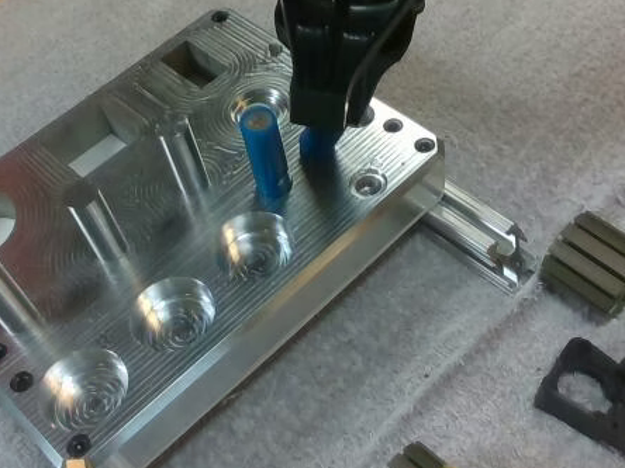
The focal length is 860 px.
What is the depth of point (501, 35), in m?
0.536
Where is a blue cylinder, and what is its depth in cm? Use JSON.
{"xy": [259, 127], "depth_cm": 38.5}
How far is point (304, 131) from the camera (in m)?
0.420
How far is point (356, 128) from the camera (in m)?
0.434
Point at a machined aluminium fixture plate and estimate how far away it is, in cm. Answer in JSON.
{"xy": [144, 281], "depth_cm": 40.0}
